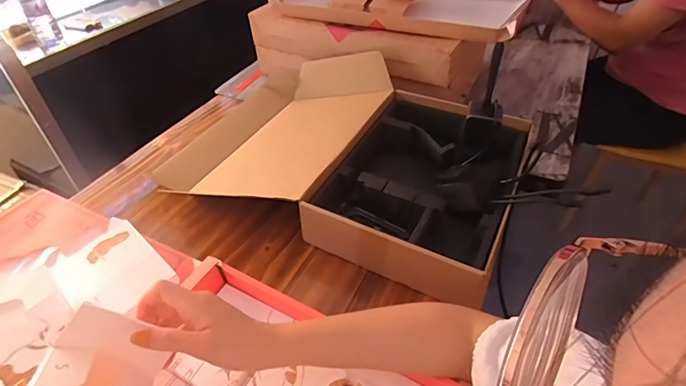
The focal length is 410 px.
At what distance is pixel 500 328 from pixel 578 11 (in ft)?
3.789

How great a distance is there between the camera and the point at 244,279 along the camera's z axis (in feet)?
1.654

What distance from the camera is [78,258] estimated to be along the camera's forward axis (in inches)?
22.00

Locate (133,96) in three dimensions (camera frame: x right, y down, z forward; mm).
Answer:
(-923, -423, 1788)

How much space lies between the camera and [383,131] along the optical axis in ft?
2.414

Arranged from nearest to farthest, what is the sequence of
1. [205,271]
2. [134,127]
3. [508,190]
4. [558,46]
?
[205,271], [508,190], [558,46], [134,127]

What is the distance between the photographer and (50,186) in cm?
125.9

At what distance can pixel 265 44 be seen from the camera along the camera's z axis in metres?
1.010

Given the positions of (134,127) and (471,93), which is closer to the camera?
(471,93)

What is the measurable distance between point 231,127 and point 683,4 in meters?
1.193

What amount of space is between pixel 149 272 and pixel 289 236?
0.658 ft

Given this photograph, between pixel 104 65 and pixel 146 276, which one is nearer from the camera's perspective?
pixel 146 276

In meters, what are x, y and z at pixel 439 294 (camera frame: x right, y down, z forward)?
(0.127, 0.133, 0.537)

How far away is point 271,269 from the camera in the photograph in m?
0.600

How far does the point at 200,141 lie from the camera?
2.744 feet

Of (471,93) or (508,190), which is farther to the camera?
(471,93)

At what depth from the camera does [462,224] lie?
0.624 m

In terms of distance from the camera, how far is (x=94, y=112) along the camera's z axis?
1.739 m

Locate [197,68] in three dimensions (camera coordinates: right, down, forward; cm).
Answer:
(-67.3, -57.7, 187.9)

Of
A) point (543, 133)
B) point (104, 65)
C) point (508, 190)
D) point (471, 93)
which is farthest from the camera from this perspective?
point (104, 65)

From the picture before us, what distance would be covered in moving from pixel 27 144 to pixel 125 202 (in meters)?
1.526

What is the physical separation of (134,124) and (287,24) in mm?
1191

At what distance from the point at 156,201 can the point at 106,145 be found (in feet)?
4.356
